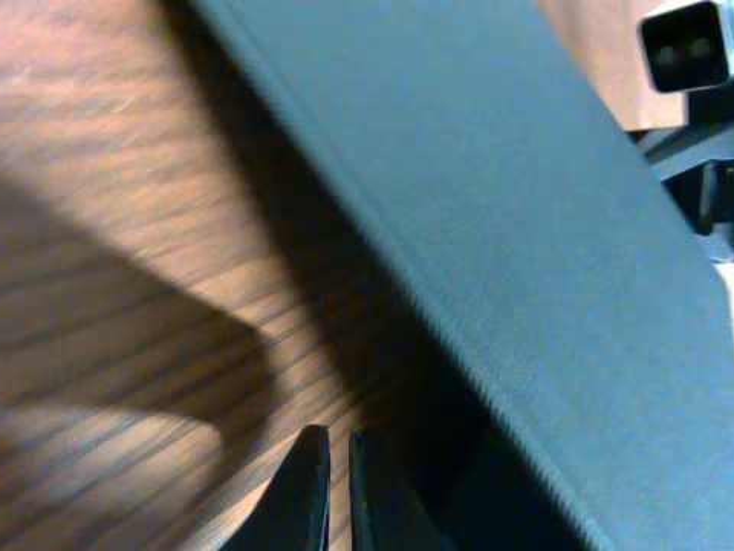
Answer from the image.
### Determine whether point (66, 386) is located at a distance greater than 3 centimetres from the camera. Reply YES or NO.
YES

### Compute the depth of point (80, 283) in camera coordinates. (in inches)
~2.9 inches

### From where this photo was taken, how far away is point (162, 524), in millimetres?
~84 millimetres

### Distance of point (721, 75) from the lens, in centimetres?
~24.5 centimetres

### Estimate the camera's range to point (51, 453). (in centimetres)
~6.9 centimetres

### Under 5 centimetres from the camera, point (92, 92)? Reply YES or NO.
NO

